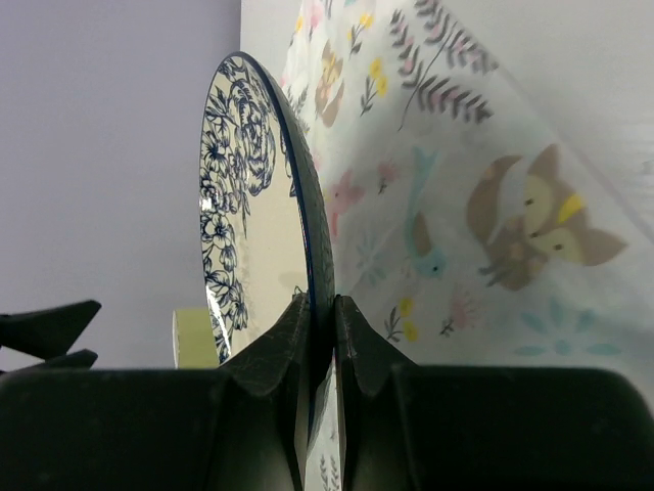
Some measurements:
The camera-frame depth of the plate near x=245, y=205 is 0.243 m.
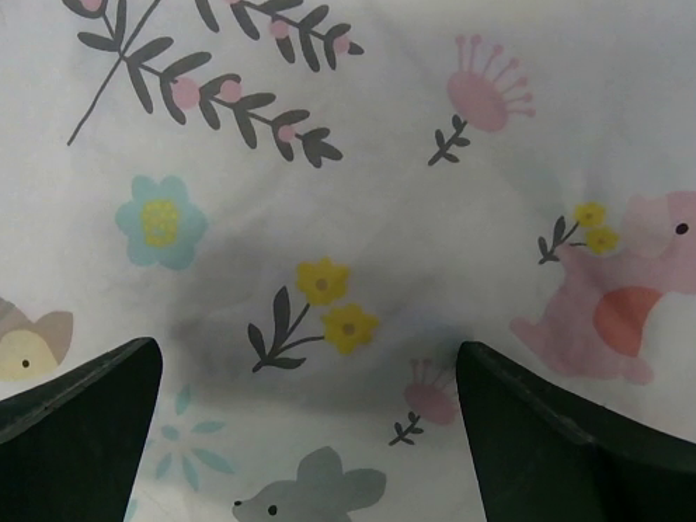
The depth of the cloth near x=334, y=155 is 0.138 m.
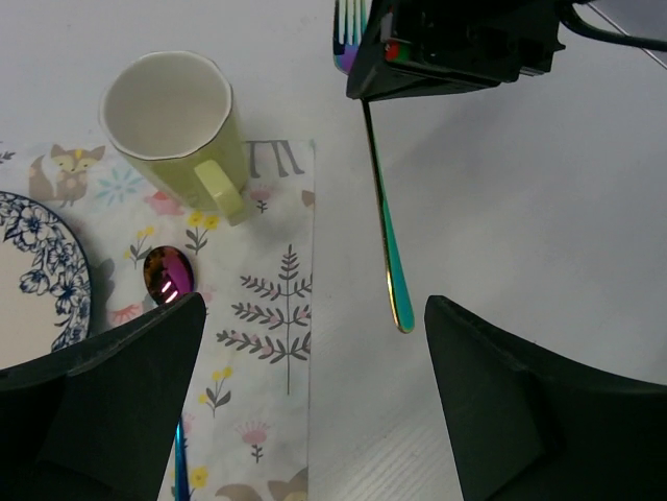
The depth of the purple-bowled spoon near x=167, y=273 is 0.311 m.
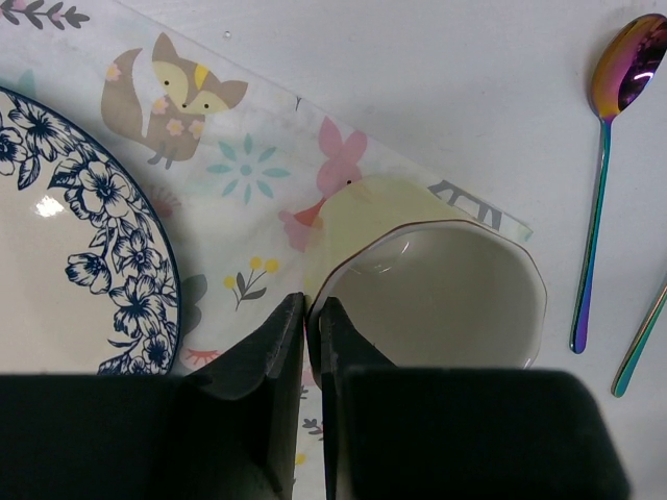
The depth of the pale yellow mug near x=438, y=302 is 0.195 m.
